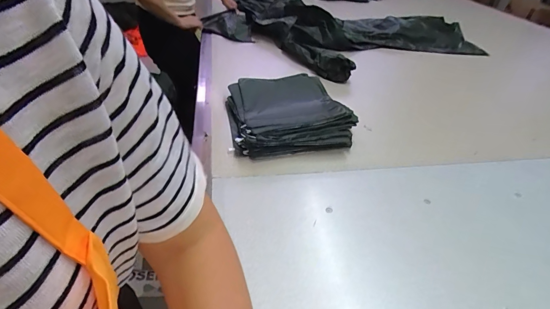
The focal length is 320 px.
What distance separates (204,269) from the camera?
0.943 feet

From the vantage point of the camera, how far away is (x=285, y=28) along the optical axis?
131.5 cm

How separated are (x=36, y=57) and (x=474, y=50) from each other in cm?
182.8

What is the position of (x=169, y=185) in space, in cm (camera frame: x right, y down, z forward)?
(-8.4, 2.5, 25.5)

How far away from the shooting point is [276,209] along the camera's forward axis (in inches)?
26.08

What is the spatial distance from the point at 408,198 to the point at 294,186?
0.794 ft

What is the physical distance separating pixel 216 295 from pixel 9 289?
0.166 m

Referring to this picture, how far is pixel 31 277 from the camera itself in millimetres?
152

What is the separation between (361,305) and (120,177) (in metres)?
0.434

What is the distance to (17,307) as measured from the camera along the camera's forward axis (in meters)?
0.148

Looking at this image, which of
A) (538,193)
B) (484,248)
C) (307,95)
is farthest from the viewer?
(307,95)

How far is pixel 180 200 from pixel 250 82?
772 millimetres

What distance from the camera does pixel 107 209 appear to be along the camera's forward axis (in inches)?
8.40

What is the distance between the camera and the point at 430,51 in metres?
1.480

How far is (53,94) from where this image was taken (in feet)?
0.548

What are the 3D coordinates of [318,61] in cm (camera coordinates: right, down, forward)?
(15.5, -33.1, 114.5)

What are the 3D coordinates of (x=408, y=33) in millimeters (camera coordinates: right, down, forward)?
(586, -529, 1407)

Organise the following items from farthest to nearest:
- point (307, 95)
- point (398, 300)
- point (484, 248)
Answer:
point (307, 95)
point (484, 248)
point (398, 300)

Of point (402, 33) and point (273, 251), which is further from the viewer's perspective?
point (402, 33)

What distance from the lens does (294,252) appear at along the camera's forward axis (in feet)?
1.923

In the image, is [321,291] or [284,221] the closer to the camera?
[321,291]

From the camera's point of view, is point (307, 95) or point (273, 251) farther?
point (307, 95)

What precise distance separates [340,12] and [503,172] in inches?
74.32
